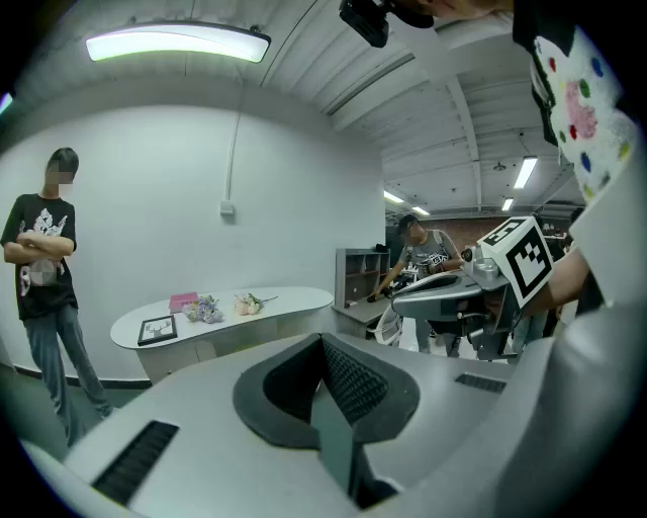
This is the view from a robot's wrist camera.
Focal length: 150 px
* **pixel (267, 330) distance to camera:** 1.180 meters
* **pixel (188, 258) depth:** 0.795 meters
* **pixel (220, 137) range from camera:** 0.802 meters
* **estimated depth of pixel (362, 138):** 1.659 meters
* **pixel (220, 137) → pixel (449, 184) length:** 4.267 meters
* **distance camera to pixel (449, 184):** 2.729 meters
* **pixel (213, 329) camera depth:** 0.487 meters
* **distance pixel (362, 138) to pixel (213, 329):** 2.404 meters
